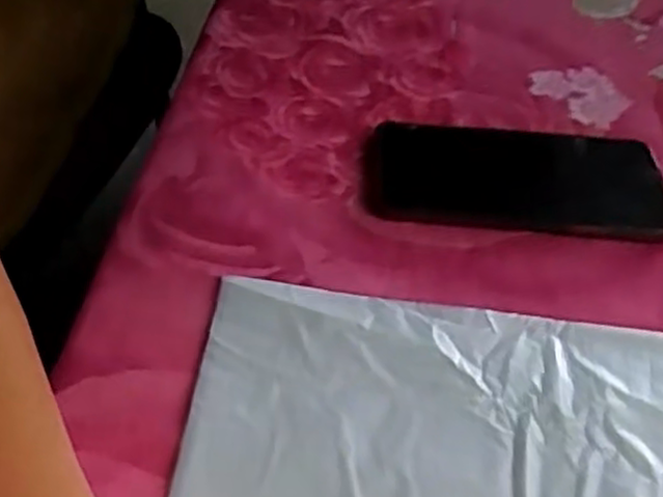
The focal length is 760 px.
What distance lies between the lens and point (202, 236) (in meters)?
0.421

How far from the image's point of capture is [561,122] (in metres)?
0.494

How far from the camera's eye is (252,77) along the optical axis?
20.18 inches

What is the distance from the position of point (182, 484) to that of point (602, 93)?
366 mm

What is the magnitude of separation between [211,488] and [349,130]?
24.3 centimetres

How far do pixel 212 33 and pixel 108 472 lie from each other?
329 mm

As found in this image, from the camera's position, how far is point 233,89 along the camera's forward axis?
50.1 centimetres

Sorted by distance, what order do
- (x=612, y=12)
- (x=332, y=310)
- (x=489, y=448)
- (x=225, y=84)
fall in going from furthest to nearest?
(x=612, y=12) → (x=225, y=84) → (x=332, y=310) → (x=489, y=448)

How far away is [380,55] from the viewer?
20.82 inches

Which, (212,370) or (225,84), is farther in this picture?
(225,84)

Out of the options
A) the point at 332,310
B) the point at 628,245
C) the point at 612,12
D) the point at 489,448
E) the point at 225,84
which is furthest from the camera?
the point at 612,12

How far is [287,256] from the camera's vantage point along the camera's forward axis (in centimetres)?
41.5

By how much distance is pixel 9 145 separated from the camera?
2.694ft

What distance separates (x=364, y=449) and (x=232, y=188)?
172 millimetres

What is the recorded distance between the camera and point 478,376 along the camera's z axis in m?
0.381

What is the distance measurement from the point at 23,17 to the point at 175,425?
61.4cm

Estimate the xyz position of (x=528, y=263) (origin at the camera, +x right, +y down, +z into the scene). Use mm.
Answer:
(103, 7, 428)

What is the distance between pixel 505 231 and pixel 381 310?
93 mm

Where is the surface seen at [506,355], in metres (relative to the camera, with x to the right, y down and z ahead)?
(0.083, 0.051, 0.389)

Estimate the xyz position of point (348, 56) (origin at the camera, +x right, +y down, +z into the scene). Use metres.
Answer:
(0.010, -0.134, 0.527)

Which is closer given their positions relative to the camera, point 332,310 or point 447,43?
point 332,310

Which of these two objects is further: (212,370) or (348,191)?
(348,191)

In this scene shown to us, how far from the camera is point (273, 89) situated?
504 mm
